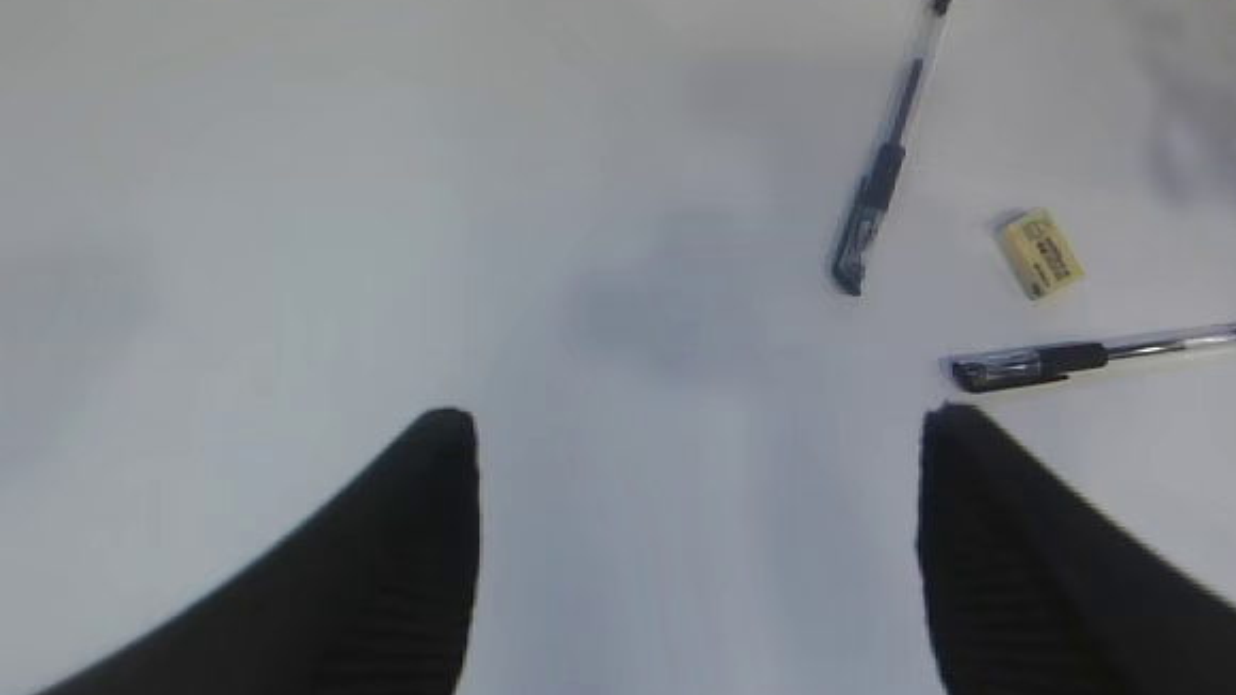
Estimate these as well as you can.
Give your best guess for how wide the eraser is.
A) 2.4 cm
B) 24.6 cm
C) 11.3 cm
D) 5.2 cm
A
Estimate the camera's range to the eraser.
A) 92.6 cm
B) 43.0 cm
B
